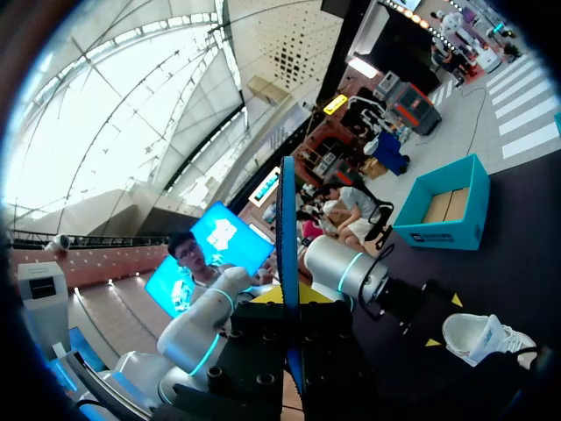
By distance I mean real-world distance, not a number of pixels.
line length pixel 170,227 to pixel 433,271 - 666.0 centimeters.
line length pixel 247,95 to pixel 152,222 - 517.0 centimeters.
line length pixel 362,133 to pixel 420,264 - 597.1 centimeters.
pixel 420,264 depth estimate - 56.1 centimeters.
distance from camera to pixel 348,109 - 512.6 centimeters.
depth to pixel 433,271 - 47.7 centimeters.
